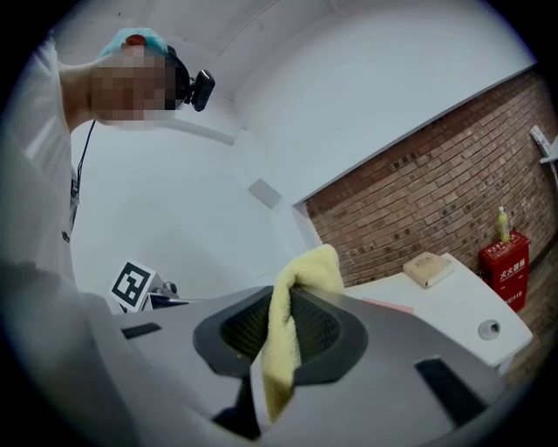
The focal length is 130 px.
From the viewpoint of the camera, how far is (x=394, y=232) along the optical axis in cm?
71.2

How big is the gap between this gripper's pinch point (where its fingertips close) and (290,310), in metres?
0.024

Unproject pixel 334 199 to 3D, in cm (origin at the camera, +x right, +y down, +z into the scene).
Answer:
(37.8, -17.8, 93.4)

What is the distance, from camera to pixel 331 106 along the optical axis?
721 mm

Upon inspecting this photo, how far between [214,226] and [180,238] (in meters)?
0.176

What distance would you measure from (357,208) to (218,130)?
1.221 m

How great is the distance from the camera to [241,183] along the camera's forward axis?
915 millimetres

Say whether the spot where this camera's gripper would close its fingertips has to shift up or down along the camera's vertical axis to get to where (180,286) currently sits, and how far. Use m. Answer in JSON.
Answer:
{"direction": "down", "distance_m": 0.191}

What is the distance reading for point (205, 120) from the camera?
82.6 centimetres

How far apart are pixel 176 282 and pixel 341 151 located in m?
1.083

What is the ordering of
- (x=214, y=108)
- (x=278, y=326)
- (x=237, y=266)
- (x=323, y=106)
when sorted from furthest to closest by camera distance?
(x=214, y=108), (x=323, y=106), (x=237, y=266), (x=278, y=326)

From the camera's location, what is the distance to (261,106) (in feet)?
3.423

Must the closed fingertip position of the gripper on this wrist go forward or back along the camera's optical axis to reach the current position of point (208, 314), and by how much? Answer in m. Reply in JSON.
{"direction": "back", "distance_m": 0.051}

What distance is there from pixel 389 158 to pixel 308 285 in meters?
1.015

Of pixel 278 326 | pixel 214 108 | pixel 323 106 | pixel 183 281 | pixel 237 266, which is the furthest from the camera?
pixel 214 108

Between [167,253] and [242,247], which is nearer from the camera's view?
[167,253]

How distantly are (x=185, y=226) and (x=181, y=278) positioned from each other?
23.5cm

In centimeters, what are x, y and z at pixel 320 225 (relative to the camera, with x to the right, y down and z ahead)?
(29.1, 1.7, 101.2)

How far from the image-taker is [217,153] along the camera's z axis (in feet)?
2.876

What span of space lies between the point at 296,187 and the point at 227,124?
0.909m

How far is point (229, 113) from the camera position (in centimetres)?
114.1

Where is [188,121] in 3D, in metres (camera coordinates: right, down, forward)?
(-0.680, -0.733, 0.693)

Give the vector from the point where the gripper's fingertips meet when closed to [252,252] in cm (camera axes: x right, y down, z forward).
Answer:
(-16.6, 11.1, 61.8)

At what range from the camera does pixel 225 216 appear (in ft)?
2.327

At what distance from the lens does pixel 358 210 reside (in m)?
0.841

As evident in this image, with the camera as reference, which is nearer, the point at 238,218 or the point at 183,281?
the point at 183,281

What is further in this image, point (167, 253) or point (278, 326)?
point (167, 253)
